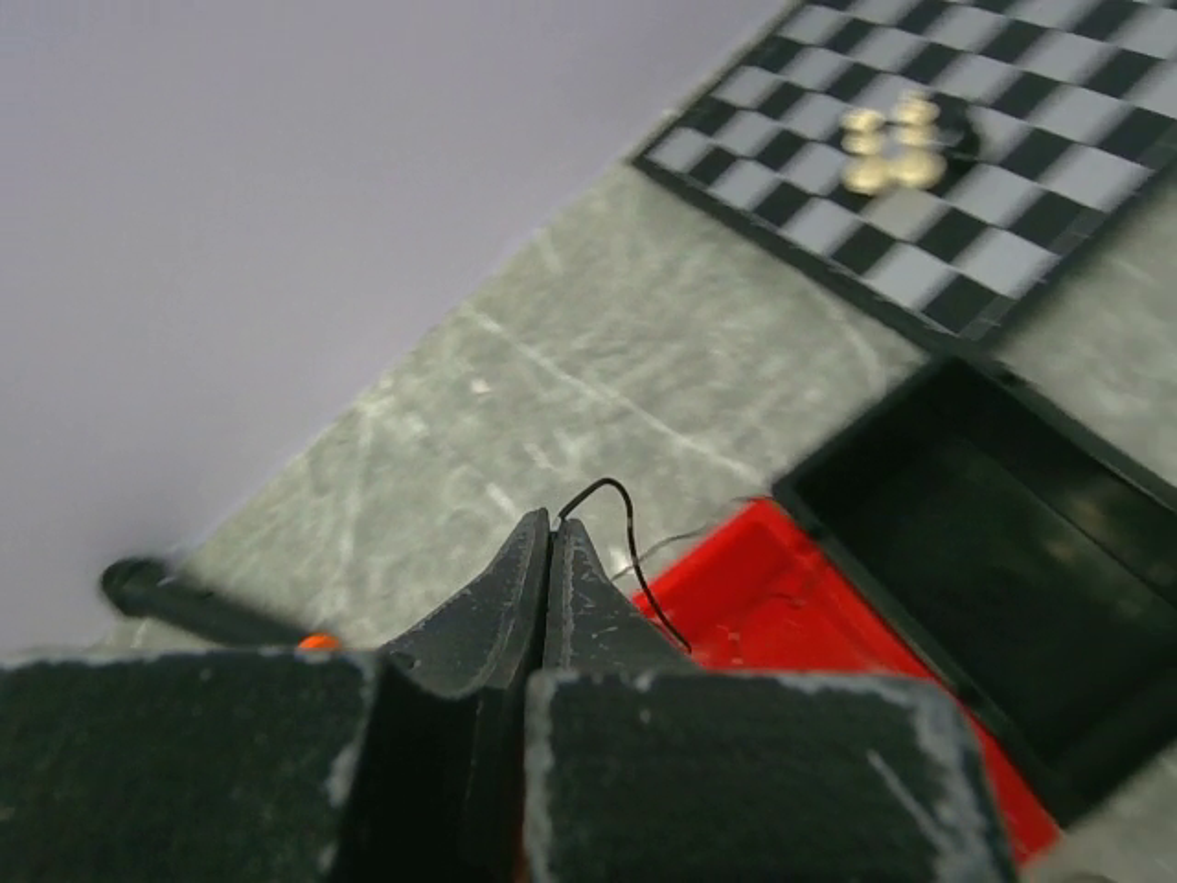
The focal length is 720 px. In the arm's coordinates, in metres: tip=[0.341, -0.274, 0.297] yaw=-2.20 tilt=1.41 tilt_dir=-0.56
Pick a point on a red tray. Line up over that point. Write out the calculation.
Red tray: pixel (758, 598)
Where the gripper would land: (782, 725)
Gap right in the image ≈ -0.005 m
Gap up in the image ≈ 0.067 m
Image right, in the arm's axes = (cos(yaw), sin(yaw)) = (cos(-2.20), sin(-2.20)) = (-0.589, -0.808)
Image up, in the arm's axes = (-sin(yaw), cos(yaw)) = (0.808, -0.589)
Move = gap right × image right + gap up × image up = -0.005 × (-0.589, -0.808) + 0.067 × (0.808, -0.589) = (0.057, -0.035) m
Goal = tip + move = (0.341, -0.274) + (0.057, -0.035) = (0.398, -0.309) m
Distance to move = √(0.057² + (-0.035)²) = 0.067 m
Already lined up (within 0.02 m)? 0.067 ≥ 0.02, so no
